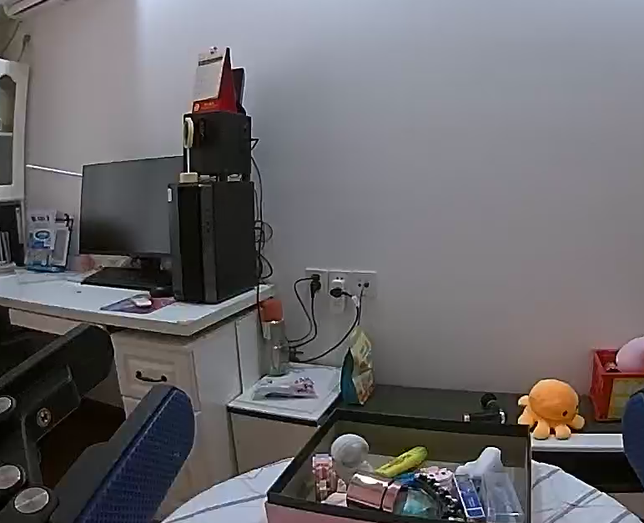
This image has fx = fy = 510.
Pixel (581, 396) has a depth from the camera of 1.44 m.
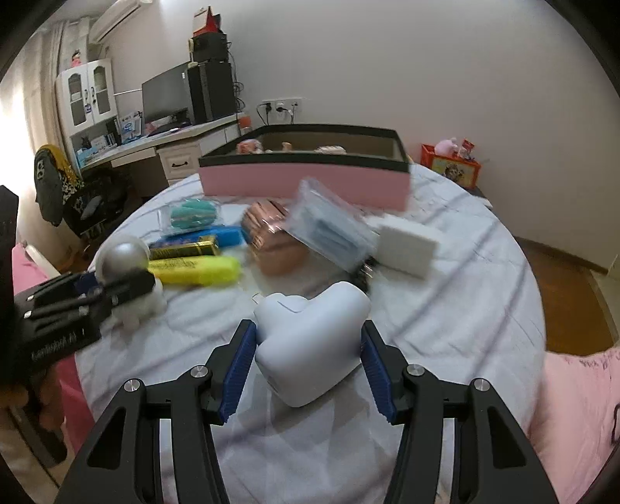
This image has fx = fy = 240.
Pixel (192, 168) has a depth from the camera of 1.05 m.
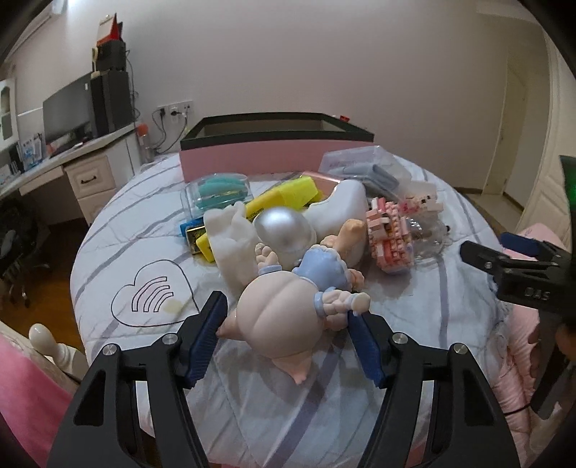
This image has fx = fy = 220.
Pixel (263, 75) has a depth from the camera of 1.11 m.
